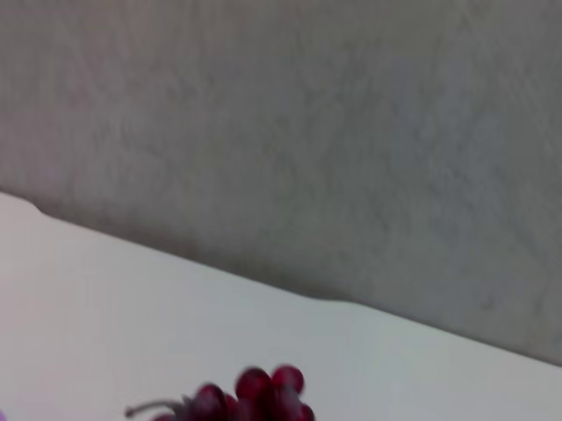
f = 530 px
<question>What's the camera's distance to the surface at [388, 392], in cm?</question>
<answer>41.3 centimeters, roughly.</answer>
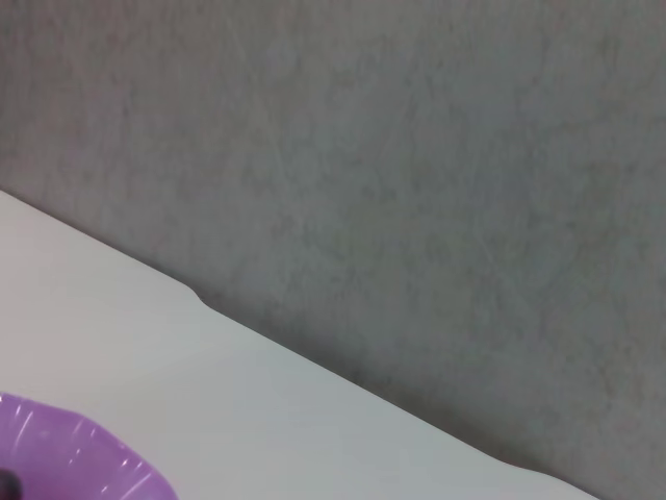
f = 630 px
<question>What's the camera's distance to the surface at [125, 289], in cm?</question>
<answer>63.1 centimeters, roughly.</answer>
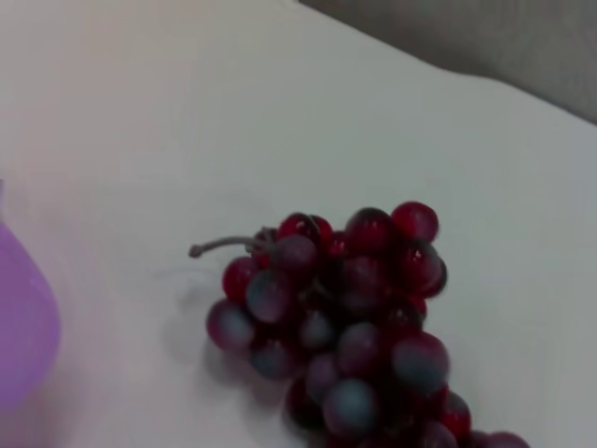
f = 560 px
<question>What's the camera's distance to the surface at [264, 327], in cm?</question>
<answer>22.5 centimeters, roughly.</answer>
